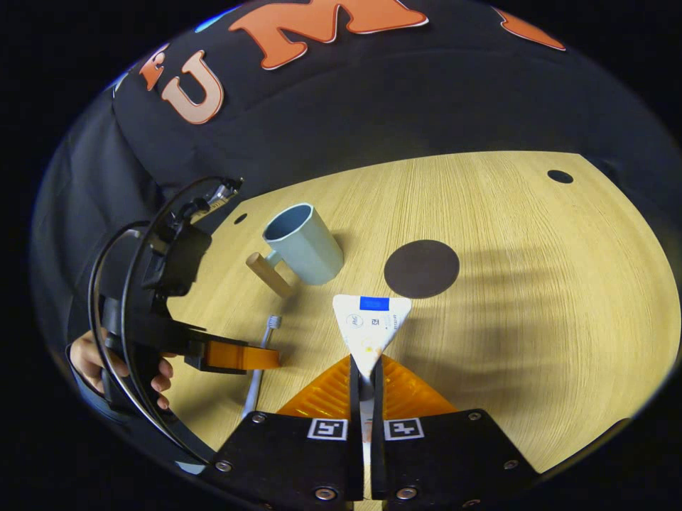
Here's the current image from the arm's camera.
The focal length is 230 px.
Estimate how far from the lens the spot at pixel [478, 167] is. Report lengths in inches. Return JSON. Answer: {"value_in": 13.8}
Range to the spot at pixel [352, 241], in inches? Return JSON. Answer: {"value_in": 13.3}
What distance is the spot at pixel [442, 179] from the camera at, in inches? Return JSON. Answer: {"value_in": 14.4}
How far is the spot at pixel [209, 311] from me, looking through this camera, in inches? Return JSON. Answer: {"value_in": 15.0}
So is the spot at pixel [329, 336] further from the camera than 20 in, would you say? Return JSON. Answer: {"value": false}
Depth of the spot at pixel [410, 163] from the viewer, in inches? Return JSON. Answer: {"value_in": 18.0}
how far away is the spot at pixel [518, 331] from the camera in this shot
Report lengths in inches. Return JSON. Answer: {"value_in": 5.8}
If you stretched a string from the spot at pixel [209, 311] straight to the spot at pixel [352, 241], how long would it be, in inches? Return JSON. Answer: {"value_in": 12.5}
